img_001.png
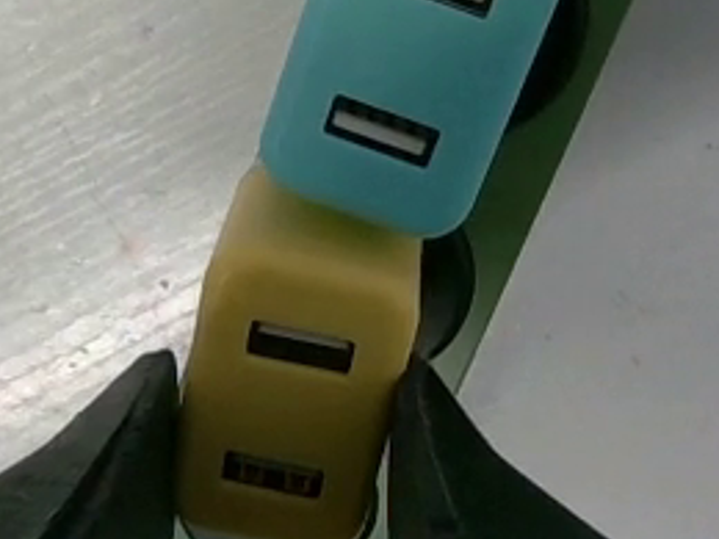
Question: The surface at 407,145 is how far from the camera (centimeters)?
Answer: 13.2

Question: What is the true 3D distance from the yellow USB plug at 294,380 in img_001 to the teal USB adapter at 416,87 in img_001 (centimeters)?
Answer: 3.8

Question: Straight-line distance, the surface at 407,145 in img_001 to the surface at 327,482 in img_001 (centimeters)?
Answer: 4.9

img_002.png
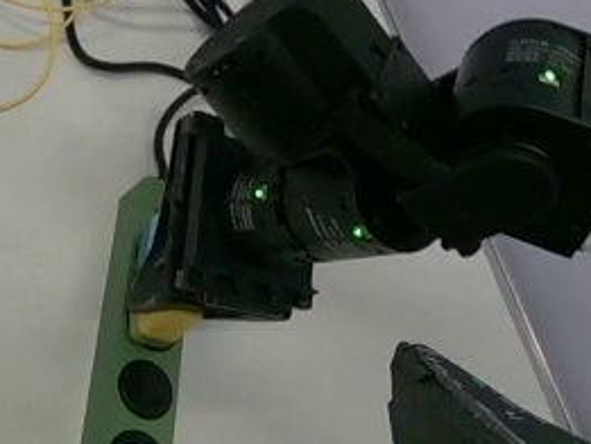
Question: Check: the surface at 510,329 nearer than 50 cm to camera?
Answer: No

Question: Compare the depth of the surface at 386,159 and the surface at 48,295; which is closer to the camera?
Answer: surface at 386,159

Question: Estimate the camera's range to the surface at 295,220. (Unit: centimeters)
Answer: 40.2

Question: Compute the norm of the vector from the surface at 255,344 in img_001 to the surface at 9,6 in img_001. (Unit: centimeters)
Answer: 8.5

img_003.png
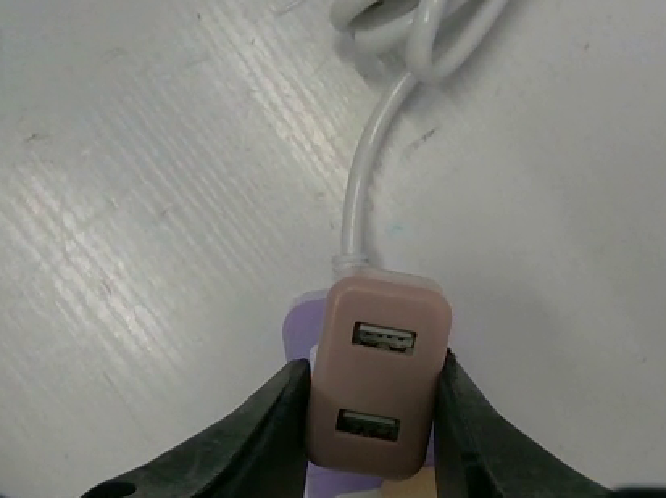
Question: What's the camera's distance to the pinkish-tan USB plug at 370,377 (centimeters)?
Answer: 12.3

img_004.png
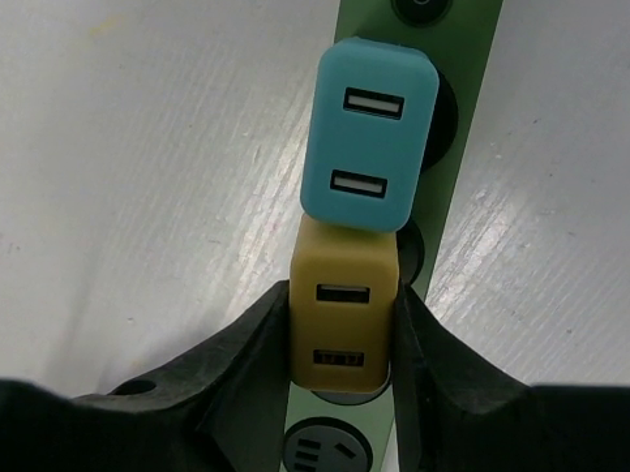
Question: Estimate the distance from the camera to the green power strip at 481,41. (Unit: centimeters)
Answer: 14.3

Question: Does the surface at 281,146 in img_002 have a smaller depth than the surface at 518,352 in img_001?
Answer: No

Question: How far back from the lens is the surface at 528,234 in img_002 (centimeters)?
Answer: 35.8

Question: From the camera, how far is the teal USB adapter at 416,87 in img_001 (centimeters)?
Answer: 12.9

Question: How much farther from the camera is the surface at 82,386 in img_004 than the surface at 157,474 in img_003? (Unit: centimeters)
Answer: 16.8

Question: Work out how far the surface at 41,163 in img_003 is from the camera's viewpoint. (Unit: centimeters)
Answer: 22.8

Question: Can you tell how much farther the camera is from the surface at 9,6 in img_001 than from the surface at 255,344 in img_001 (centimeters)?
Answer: 4.8

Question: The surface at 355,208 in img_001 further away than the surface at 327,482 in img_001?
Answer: Yes

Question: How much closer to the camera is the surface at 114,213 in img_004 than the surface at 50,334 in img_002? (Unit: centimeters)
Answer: 30.6

